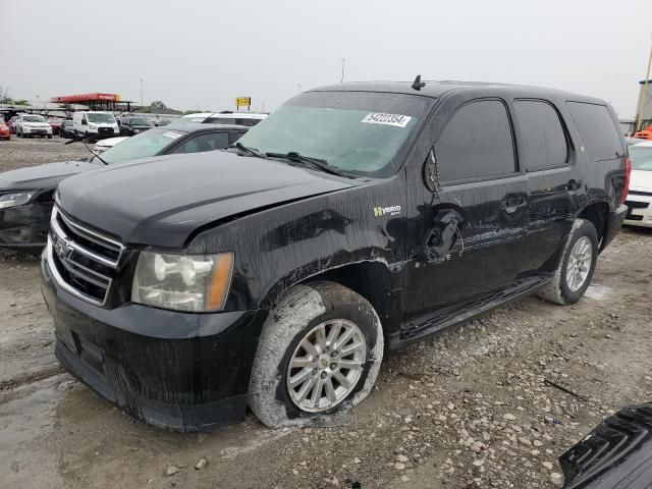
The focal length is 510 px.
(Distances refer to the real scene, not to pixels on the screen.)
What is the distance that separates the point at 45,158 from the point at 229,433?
17.7m

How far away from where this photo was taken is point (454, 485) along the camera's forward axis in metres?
2.37

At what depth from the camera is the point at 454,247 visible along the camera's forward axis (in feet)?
10.4

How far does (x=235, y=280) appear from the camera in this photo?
7.23 feet

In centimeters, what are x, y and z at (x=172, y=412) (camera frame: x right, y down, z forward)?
(-67, 74, 225)

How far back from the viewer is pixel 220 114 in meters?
16.6

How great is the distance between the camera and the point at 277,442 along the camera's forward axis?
8.43 ft

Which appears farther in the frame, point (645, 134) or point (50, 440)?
point (645, 134)

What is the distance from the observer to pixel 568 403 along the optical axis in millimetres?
3100

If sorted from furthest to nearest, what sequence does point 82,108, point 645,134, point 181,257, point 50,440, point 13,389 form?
point 82,108, point 645,134, point 13,389, point 50,440, point 181,257

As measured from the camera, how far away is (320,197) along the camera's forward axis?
2506mm

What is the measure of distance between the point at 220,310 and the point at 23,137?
33293mm

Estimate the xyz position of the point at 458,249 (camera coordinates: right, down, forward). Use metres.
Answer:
(0.83, 0.03, 3.19)

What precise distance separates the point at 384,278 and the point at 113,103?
56.0 meters

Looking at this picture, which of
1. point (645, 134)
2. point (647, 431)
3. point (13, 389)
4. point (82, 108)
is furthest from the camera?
point (82, 108)

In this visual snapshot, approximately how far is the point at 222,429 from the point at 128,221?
119cm

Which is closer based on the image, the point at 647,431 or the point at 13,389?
the point at 647,431

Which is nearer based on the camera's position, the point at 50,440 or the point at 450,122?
the point at 50,440

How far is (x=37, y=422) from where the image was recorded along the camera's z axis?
8.80ft

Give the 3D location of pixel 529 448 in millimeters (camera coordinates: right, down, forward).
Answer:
(1053, 1058, 2652)

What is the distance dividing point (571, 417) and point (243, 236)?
2182 millimetres

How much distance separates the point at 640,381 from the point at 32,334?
4251 mm

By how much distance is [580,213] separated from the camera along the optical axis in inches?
174
